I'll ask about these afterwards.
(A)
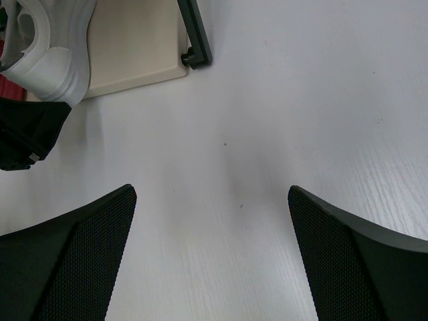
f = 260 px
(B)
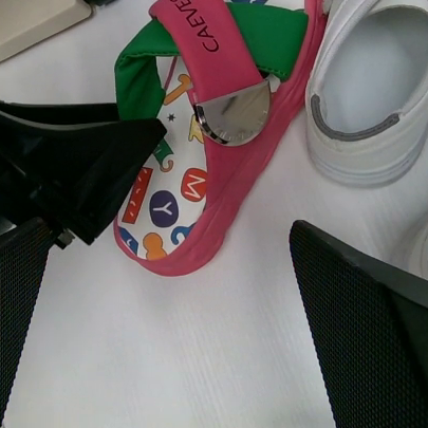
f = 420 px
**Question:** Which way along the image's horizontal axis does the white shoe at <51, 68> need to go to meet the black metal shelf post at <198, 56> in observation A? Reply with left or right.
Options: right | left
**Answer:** right

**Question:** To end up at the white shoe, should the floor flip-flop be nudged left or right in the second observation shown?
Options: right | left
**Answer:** right

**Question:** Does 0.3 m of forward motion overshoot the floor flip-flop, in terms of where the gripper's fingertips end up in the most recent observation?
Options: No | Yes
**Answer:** Yes

